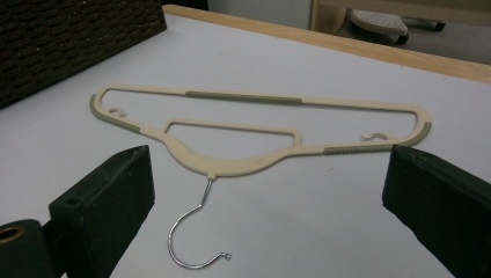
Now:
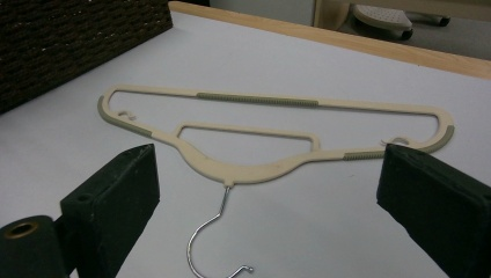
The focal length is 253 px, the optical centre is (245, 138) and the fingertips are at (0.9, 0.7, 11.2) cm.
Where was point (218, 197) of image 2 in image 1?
[201, 189]
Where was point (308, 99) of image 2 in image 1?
[291, 96]
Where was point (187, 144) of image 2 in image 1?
[173, 139]
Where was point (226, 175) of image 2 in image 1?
[209, 168]
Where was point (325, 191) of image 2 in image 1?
[305, 184]
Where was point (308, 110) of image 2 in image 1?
[292, 108]
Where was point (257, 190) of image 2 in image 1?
[239, 183]
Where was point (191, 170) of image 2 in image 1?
[176, 164]
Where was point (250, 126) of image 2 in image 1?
[235, 123]
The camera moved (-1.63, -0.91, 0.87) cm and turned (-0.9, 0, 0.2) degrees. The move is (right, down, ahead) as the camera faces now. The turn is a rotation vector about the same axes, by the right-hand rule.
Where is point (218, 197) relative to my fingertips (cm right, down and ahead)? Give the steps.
Same point in image 1: (201, 189)
Lens distortion: small
Corrected for the turn = (201, 189) rotated by (0.9, 0, -0.2) degrees = (201, 185)
Parallax in x = 201 - 218 = -17 px
Pixels from centre = 201 - 245 = -44 px
Depth = (focal length * move right - pixels from centre * move ahead) / parallax = (253 * (-1.63) - (-44) * 0.87) / (-17) = (-412.39 - (-38.28)) / (-17) = -374.11 / (-17) = 22.0 cm
Right of the camera = (x - centre x) * depth / focal length = (218 - 245) * 22.0 / 253 = -2.3 cm
Down from the camera = (y - centre y) * depth / focal length = (197 - 138) * 22.0 / 253 = 5.1 cm
Offset = (right, down, depth) - fingertips = (-2.3, 5.1, 22.0) - (0.9, 0.7, 11.2) = (-3.2, 4.4, 10.8) cm
If I closed now, would that point be between the fingertips? no
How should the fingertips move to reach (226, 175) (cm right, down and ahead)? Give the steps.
Same point in image 1: (209, 168)
Lens distortion: small
Corrected for the turn = (209, 168) rotated by (0.9, 0, -0.2) degrees = (209, 164)
Parallax in x = 209 - 226 = -17 px
Pixels from centre = 209 - 245 = -36 px
Depth = (focal length * move right - pixels from centre * move ahead) / parallax = (253 * (-1.63) - (-36) * 0.87) / (-17) = (-412.39 - (-31.32)) / (-17) = -381.07 / (-17) = 22.4 cm
Right of the camera = (x - centre x) * depth / focal length = (226 - 245) * 22.4 / 253 = -1.7 cm
Down from the camera = (y - centre y) * depth / focal length = (175 - 138) * 22.4 / 253 = 3.3 cm
Offset = (right, down, depth) - fingertips = (-1.7, 3.3, 22.4) - (0.9, 0.7, 11.2) = (-2.6, 2.6, 11.2) cm
If I closed now, would that point be between the fingertips? no
